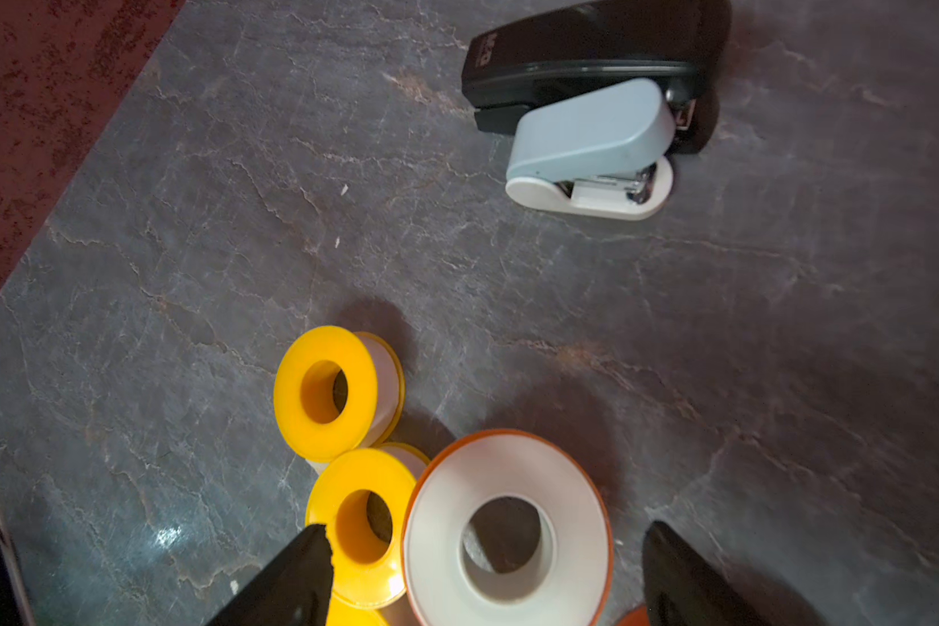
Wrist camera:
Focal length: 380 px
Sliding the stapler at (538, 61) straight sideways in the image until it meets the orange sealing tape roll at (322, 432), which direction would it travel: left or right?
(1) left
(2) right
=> 1
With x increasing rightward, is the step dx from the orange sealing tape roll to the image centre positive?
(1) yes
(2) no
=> 1
